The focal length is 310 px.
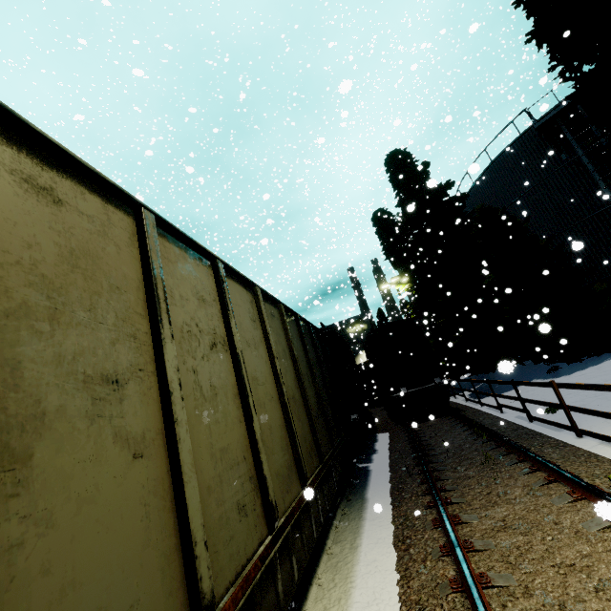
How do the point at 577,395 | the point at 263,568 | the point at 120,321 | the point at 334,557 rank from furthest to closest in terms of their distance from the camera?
the point at 577,395 → the point at 334,557 → the point at 263,568 → the point at 120,321

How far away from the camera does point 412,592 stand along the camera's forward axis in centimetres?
377

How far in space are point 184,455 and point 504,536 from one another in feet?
15.6

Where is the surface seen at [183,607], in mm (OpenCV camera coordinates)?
(-670, 1662, 1681)

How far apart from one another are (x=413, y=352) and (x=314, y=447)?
12666 mm

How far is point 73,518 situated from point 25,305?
3.18ft

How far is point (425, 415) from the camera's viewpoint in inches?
632

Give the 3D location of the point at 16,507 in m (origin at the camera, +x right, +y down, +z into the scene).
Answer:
(-1.08, 0.76, 1.15)

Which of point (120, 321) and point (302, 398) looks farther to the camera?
point (302, 398)

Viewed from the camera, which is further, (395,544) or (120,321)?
(395,544)

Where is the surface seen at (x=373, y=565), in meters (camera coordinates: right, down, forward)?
(1.01, 3.85, 4.52)

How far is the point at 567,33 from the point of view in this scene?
26.2ft

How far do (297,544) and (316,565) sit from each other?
176 centimetres

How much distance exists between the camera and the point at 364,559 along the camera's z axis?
4.69 metres

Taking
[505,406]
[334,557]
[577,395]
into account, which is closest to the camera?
[334,557]

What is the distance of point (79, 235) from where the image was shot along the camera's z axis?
186 centimetres

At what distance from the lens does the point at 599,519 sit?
3.93 meters

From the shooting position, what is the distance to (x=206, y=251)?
3344 millimetres

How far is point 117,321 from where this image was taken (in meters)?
1.92

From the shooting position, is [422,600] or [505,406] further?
[505,406]

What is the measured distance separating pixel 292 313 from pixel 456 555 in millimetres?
4604

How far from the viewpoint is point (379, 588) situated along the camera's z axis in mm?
4000

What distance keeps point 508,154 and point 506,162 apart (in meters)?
0.48
